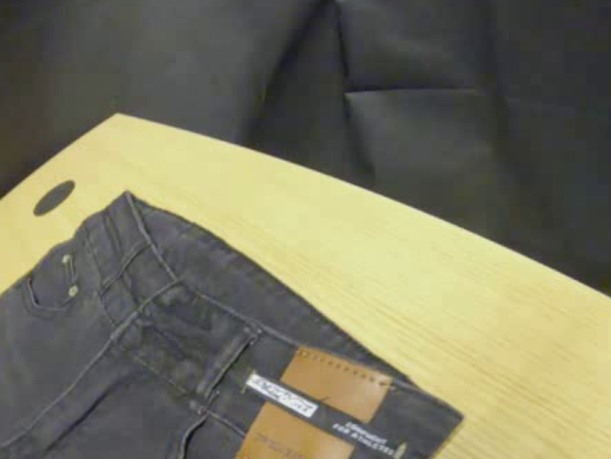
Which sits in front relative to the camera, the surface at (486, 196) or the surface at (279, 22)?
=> The surface at (279, 22).
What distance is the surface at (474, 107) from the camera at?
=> 74.4cm.
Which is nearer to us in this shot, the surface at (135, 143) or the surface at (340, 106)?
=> The surface at (135, 143).
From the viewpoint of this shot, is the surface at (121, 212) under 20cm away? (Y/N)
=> N.
